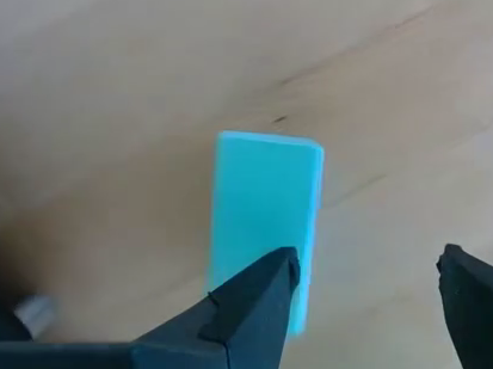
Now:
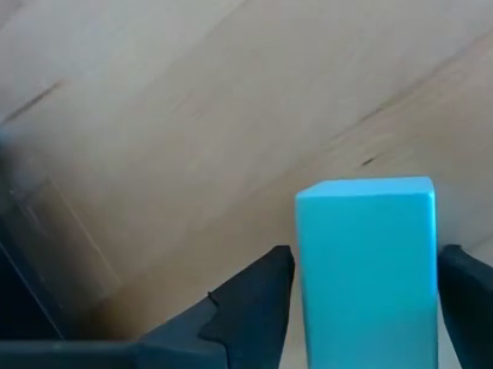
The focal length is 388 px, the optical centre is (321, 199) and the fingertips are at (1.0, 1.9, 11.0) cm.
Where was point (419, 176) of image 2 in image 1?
[316, 137]
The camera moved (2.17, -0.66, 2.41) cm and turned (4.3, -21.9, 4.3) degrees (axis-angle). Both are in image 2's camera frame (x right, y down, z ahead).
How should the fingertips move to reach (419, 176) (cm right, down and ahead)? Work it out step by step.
In image 1: (316, 137)
Lens distortion: small
Without the rotation = (316, 137) rotated by (-4.3, 21.9, -4.3) degrees = (466, 158)
Parallax in x = 466 - 419 = 47 px
Pixels from centre = 466 - 321 = 145 px
Depth = (focal length * move right - pixels from centre * move ahead) / parallax = (388 * 2.17 - 145 * 2.41) / 47 = (841.96 - 349.45) / 47 = 492.51 / 47 = 10.5 cm
Right of the camera = (x - centre x) * depth / focal length = (419 - 321) * 10.5 / 388 = 2.7 cm
Down from the camera = (y - centre y) * depth / focal length = (176 - 199) * 10.5 / 388 = -0.6 cm
From the fingertips = (right, down, depth) - fingertips = (2.7, -0.6, 10.5) - (1.0, 1.9, 11.0) = (1.7, -2.5, -0.5) cm
Would closing now pinch that exact spot? no
